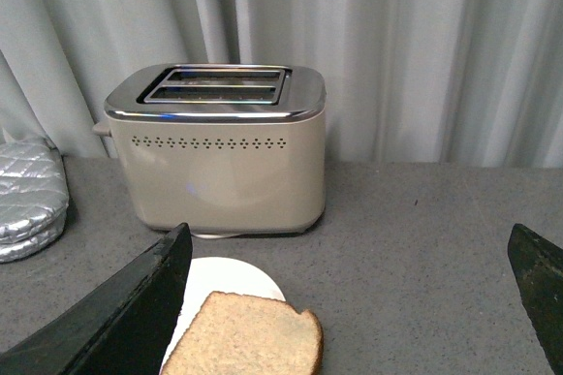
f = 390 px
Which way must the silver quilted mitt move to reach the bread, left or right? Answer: right
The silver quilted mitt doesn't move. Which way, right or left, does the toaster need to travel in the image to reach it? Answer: left
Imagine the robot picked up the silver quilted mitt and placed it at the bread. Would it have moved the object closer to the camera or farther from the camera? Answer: closer
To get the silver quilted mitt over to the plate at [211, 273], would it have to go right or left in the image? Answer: right
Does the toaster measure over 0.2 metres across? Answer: yes
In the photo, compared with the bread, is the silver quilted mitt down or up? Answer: up
